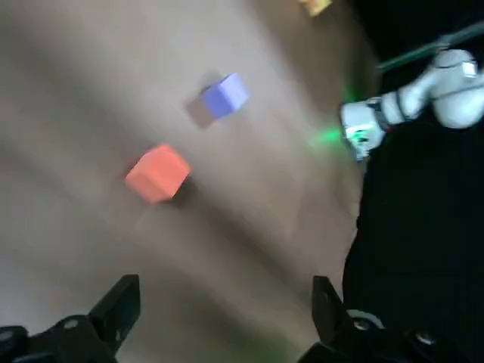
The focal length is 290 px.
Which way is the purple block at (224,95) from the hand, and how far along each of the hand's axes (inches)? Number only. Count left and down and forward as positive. +1.2, -6.3, +14.8
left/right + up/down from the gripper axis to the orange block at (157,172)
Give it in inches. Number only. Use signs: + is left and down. +4.9, -1.3
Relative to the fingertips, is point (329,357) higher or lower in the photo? lower
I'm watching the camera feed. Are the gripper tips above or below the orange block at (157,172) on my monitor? below
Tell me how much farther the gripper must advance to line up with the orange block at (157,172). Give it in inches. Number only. 11.3
